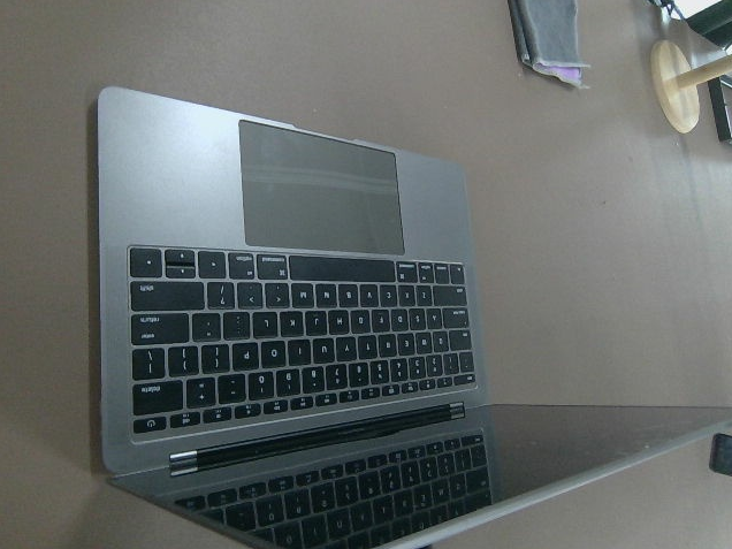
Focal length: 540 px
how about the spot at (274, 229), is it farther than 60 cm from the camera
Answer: No
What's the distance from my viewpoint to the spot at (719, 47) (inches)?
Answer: Roughly 41.6 in.
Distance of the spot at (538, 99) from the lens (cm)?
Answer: It's 60.7 cm away.
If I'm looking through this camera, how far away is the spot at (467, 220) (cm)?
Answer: Roughly 48.5 cm from the viewpoint.
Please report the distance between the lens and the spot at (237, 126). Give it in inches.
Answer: Maybe 14.0 in.
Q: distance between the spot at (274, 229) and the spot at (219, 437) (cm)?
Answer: 13.6 cm
